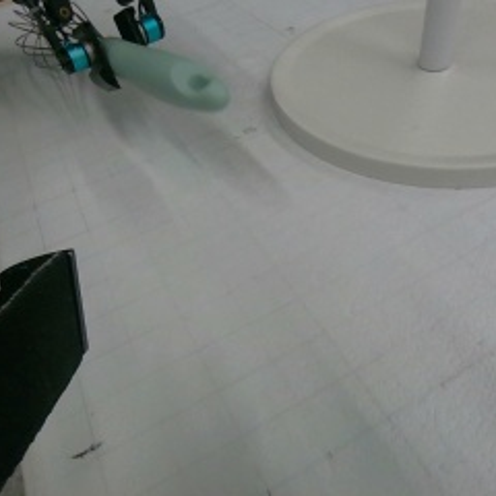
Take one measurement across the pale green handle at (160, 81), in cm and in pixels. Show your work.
True span ≈ 2.1 cm
Opposite edges: (156, 96), (170, 55)
Span in pixels = sqrt((170 - 156)^2 + (96 - 55)^2) = 43 px
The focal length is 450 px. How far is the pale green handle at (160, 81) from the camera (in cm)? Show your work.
Depth = focal length * true span / span in pixels = 450 * 2.1 / 43 = 22.0 cm
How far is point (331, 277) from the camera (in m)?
0.196
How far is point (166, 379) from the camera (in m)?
0.175
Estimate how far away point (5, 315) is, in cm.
5.8
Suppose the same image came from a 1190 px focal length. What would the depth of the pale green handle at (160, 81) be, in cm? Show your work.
Depth = focal length * true span / span in pixels = 1190 * 2.1 / 43 = 58.1 cm
